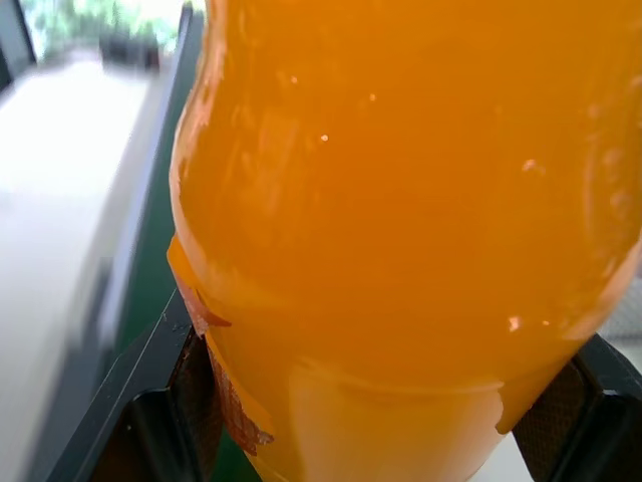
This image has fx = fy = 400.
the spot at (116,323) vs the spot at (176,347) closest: spot at (176,347)
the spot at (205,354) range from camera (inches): 2.7
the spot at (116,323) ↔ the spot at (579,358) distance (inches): 6.0
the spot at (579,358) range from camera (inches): 2.5
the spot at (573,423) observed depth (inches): 2.5
